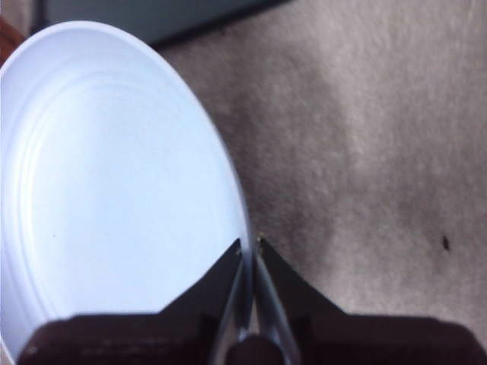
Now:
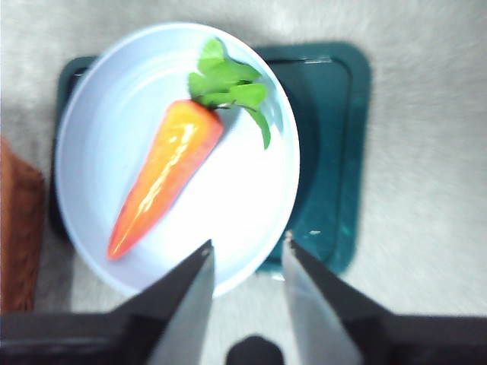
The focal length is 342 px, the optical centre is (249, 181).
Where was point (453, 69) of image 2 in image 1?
out of view
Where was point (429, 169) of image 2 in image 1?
out of view
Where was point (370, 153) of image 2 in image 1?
out of view
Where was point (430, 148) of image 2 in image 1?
out of view
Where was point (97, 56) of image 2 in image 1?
out of view
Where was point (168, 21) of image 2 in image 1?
out of view
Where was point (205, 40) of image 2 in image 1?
out of view
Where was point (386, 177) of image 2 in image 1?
out of view
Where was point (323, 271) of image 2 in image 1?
on the gripper
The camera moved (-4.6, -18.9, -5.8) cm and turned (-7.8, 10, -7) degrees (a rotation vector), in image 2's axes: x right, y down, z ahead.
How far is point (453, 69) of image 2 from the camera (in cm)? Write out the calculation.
In image 1: out of view, so can't triangulate
Depth ~ 21.0 cm
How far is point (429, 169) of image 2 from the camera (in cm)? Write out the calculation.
In image 1: out of view, so can't triangulate
Depth ~ 21.5 cm
